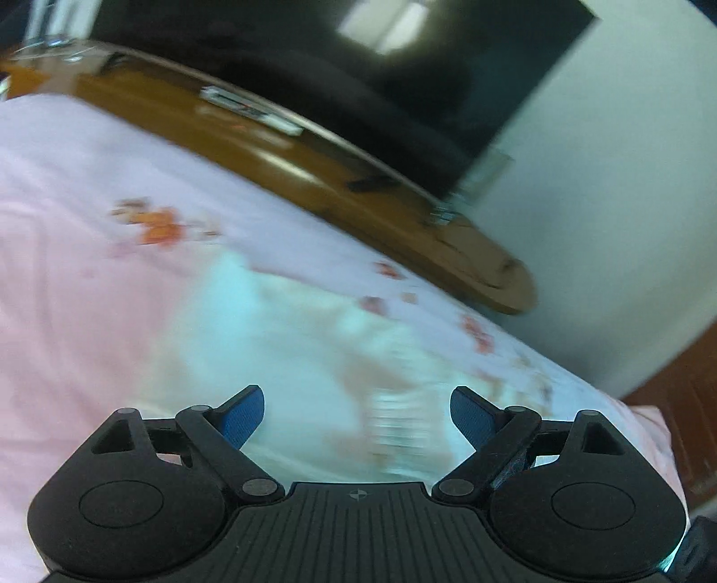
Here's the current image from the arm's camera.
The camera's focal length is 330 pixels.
Taking pixel (151, 242) as the reference, pixel (360, 259) is farther away by 6.3 inches.
Going straight from pixel (227, 178) to pixel (232, 279) covers 6.3 inches.
The photo places pixel (227, 178) at a depth of 13.6 inches.
The distance separating pixel (360, 259) and pixel (550, 355) is roughly 58.1 inches.
A straight line from pixel (151, 242) to pixel (548, 279) would be 53.6 inches long.
Pixel (362, 71) sits 24.1 inches from the camera.
The camera sees pixel (550, 355) at a depth of 58.0 inches.
The range from the camera to pixel (232, 279) is 10.2 inches.
